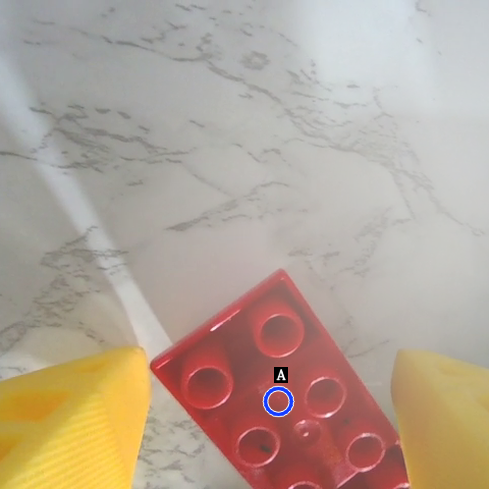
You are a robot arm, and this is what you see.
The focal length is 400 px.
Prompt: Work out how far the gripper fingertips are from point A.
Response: 1.6 centimeters

